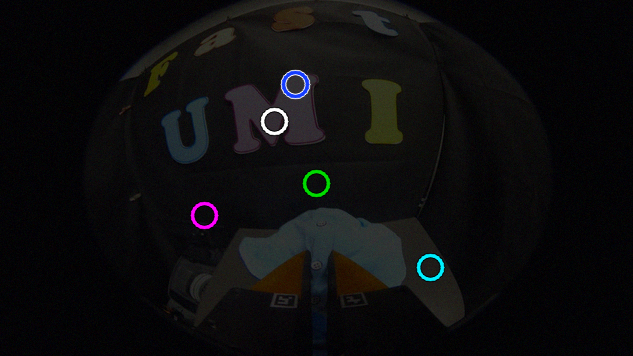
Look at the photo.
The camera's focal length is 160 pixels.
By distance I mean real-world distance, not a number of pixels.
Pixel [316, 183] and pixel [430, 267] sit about 52.8 cm from each other.
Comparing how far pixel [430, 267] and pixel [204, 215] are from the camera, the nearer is pixel [430, 267].
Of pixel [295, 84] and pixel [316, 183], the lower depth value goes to pixel [295, 84].
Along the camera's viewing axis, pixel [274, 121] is 53.3 cm out.
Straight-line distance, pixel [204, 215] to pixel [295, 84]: 80.7 cm.
